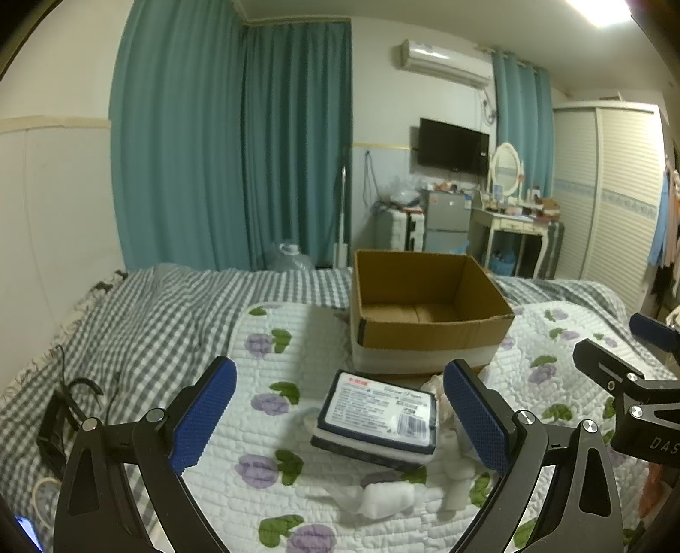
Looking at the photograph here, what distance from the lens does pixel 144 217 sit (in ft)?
2.605

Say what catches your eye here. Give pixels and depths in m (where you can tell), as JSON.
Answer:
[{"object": "small white cloth wad", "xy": [387, 496], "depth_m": 0.168}, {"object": "grey checked blanket", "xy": [139, 316]}, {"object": "dark-edged tissue pack", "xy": [377, 417], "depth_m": 0.219}]

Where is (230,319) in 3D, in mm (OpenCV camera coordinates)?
(-186, 71, 419)

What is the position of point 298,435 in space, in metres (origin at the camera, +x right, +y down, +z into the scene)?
(-0.048, 0.181, 0.262)

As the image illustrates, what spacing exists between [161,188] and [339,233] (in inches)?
58.48

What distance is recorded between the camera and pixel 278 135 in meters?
1.954

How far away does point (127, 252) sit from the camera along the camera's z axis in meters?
0.633

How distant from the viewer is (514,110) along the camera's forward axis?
1799 mm

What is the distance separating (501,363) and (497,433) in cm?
38.8

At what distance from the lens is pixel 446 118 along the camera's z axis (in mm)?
1918

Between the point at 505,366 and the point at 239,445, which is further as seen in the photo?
the point at 505,366

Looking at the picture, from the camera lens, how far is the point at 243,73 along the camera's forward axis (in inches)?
64.30

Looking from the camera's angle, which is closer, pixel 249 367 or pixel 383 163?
pixel 249 367

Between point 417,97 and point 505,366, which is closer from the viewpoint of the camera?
point 505,366

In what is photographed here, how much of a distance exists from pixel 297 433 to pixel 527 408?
31.7 centimetres

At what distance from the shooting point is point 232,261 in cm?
182.9

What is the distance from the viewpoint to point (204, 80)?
3.436ft

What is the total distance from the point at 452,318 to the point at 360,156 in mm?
1916
